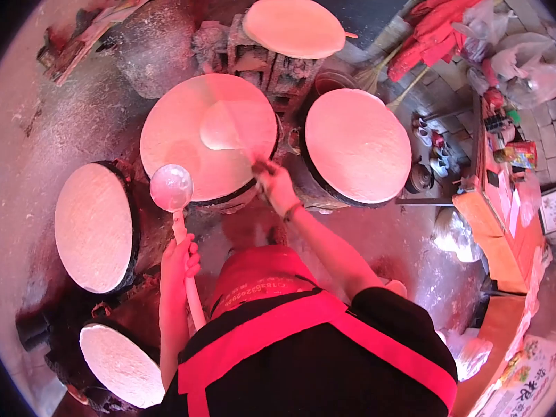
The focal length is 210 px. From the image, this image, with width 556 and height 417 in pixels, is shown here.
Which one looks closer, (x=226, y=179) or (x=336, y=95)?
(x=226, y=179)

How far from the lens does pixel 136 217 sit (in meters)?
0.474

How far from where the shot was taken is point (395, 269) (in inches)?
59.50

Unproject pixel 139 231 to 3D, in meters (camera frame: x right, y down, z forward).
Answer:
(-0.369, 0.060, 0.476)

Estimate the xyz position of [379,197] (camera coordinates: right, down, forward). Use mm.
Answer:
(302, -35, 589)

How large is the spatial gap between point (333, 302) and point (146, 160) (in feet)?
1.769

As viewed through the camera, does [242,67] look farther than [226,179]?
Yes

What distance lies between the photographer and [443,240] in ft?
4.772

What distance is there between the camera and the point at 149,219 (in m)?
0.608

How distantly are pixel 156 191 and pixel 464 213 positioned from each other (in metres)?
1.494

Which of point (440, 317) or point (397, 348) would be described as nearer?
point (397, 348)

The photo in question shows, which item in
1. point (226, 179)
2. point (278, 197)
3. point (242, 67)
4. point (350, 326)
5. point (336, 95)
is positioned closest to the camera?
point (350, 326)

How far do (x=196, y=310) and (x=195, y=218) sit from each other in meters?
1.033

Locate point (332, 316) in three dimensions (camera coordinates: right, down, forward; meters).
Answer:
(0.063, 0.128, 0.225)

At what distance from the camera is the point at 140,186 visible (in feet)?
1.911

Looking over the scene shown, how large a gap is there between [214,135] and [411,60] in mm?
1382

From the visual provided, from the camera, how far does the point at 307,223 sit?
42.8 centimetres

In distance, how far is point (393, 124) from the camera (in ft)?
2.014

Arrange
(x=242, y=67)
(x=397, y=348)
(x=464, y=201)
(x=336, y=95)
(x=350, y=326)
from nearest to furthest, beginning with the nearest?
(x=397, y=348), (x=350, y=326), (x=336, y=95), (x=242, y=67), (x=464, y=201)

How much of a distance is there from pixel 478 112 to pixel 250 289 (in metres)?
1.592

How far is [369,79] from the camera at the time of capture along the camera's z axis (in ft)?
4.365

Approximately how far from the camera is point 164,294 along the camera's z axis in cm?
28.8

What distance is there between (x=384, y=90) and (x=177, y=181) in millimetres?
1853
